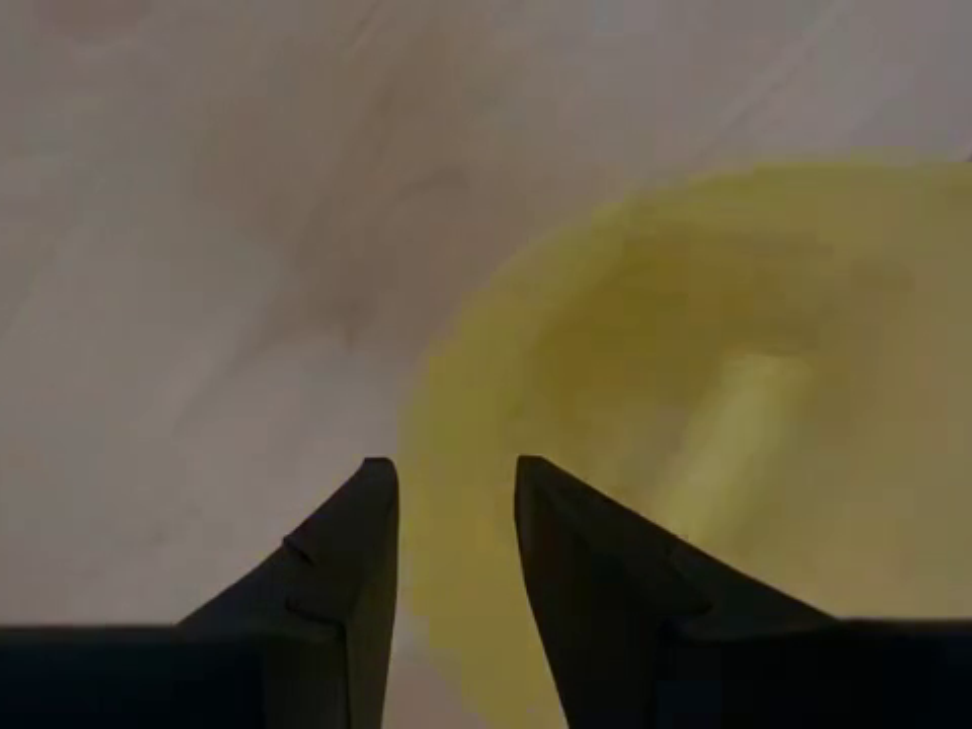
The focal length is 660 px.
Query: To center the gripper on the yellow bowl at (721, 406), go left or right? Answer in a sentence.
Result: The yellow bowl at (721, 406) is positioned to the gripper's right.
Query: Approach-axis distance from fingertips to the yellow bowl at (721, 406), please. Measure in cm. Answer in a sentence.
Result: The forward offset of the yellow bowl at (721, 406) from the gripper's fingertips along the approach axis is 4.6 centimeters.
